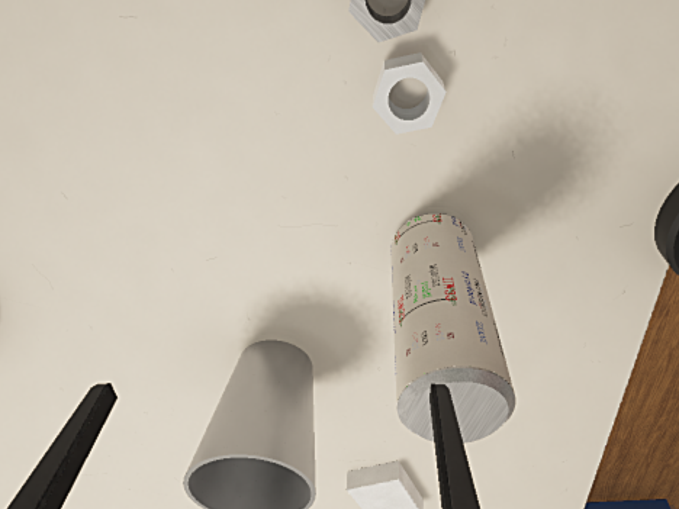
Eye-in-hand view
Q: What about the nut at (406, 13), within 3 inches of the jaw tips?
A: No
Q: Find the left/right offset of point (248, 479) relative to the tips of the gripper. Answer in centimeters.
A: left 7
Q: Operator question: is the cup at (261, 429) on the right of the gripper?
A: No
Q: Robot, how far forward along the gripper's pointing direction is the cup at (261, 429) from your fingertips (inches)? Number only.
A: 4
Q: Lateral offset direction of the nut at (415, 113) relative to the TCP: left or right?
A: right
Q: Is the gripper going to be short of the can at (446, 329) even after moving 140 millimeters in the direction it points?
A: No
